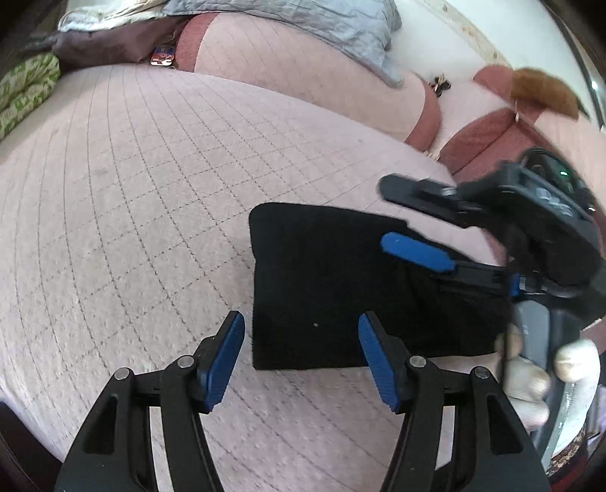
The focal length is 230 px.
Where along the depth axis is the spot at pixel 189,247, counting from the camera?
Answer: 172 millimetres
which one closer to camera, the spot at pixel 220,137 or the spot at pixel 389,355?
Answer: the spot at pixel 389,355
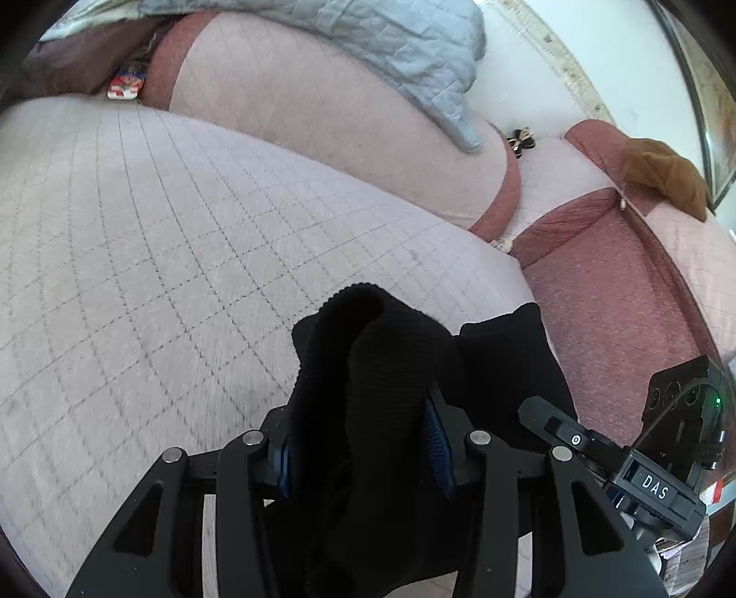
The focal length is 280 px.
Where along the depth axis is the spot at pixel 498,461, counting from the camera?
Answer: 64 millimetres
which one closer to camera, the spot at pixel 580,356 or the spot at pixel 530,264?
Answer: the spot at pixel 580,356
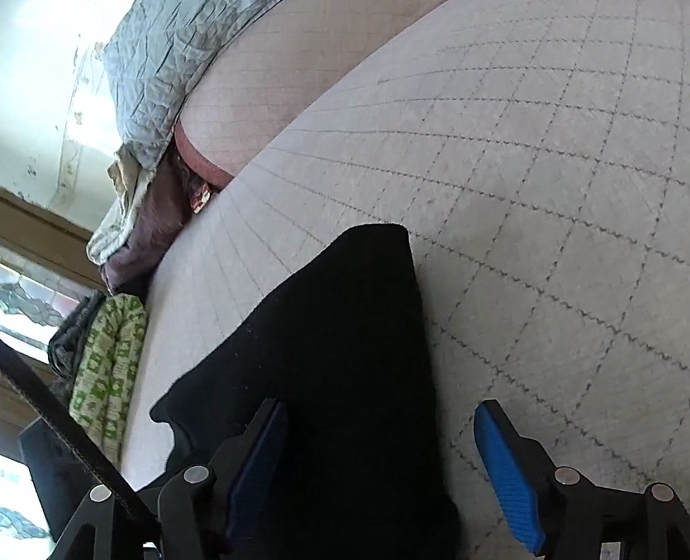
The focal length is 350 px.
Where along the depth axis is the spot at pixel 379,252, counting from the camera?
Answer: 155 millimetres
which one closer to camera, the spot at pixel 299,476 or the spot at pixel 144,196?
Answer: the spot at pixel 299,476
